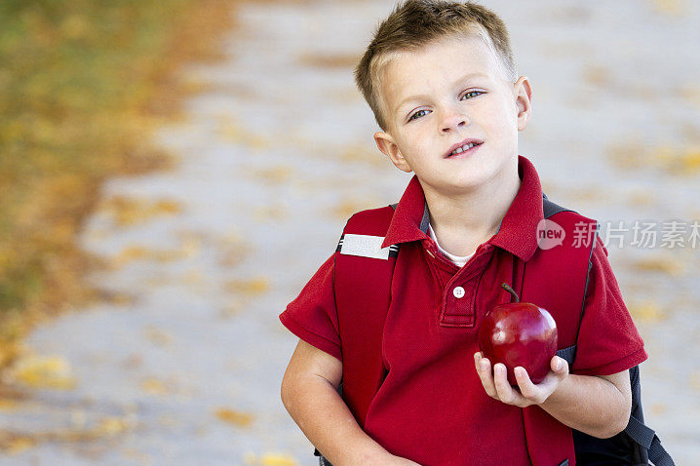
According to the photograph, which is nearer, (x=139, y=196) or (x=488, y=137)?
(x=488, y=137)

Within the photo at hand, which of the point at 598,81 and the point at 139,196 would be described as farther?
the point at 598,81

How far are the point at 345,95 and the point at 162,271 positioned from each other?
4382mm

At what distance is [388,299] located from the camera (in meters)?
3.76

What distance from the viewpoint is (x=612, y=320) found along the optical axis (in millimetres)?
3656

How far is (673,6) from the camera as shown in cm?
1655

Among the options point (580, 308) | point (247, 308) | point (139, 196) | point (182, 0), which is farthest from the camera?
point (182, 0)

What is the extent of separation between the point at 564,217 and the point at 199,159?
7.50 metres

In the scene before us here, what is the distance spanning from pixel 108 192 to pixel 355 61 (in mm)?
4168

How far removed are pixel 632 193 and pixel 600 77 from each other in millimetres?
3189

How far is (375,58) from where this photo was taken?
3904mm

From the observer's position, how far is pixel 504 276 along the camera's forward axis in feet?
12.1

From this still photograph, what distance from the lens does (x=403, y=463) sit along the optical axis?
365 cm

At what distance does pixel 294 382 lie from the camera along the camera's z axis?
156 inches

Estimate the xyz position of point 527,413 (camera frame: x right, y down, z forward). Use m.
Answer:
(0.30, 0.31, 3.67)

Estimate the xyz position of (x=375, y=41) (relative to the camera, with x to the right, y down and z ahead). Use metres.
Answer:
(0.05, -0.35, 3.92)

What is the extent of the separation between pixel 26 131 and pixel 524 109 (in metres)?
7.65

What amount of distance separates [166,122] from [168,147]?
650 mm

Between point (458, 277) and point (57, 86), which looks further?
point (57, 86)

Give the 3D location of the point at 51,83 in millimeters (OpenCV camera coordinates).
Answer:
(-1735, -869, 12581)

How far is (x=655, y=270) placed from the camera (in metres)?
9.20

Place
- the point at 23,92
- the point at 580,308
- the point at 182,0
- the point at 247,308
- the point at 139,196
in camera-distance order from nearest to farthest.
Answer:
the point at 580,308, the point at 247,308, the point at 139,196, the point at 23,92, the point at 182,0

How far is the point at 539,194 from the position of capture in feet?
12.6
